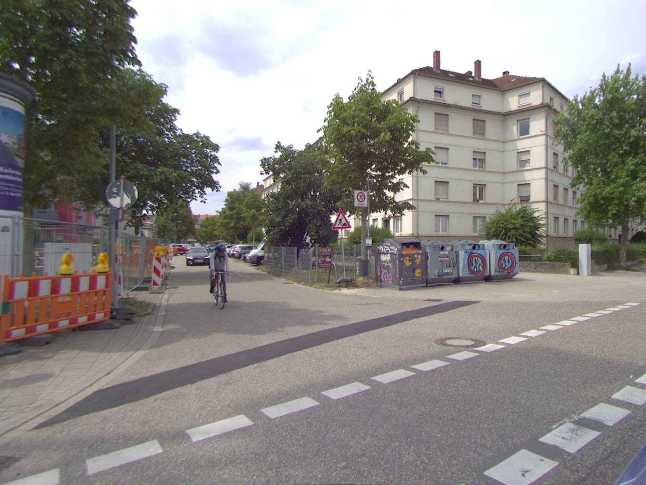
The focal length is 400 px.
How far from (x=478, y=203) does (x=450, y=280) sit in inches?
971

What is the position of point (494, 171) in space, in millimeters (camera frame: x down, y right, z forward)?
(-6618, 16617, 37874)

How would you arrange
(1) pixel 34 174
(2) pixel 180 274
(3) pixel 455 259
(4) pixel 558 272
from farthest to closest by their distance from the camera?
(2) pixel 180 274 > (4) pixel 558 272 > (3) pixel 455 259 > (1) pixel 34 174

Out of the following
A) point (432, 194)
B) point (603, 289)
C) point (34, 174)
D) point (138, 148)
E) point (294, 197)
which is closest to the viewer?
point (34, 174)

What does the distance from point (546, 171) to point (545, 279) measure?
24.3m

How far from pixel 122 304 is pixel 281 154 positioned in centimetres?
1344

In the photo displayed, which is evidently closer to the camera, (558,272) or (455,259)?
(455,259)

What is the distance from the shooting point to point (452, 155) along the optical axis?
36.2m

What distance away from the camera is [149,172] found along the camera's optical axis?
18469 mm

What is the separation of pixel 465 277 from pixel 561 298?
15.0 ft

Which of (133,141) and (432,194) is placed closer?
(133,141)

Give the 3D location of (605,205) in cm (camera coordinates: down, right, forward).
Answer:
(-203, 1609, 2202)

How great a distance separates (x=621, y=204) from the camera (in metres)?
20.9

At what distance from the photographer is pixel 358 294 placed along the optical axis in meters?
13.0

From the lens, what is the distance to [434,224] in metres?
35.4

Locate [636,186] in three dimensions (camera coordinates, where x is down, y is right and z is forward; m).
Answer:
(-2.70, 15.88, 19.51)

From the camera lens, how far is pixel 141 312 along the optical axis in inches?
375

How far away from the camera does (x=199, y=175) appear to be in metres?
22.3

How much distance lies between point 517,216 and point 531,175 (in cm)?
1482

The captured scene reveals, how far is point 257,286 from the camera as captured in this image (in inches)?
634

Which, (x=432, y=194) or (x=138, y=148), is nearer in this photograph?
(x=138, y=148)

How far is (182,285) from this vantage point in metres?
17.4

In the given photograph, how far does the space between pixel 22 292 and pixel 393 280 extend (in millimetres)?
10816
